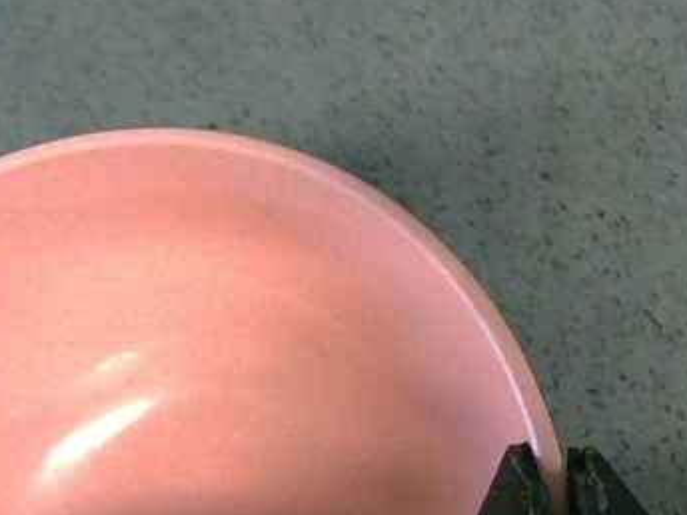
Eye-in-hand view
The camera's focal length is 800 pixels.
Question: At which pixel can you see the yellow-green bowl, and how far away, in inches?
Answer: no yellow-green bowl in view

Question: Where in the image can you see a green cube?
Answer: not in this picture

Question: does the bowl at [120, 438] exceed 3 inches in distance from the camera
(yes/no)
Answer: yes

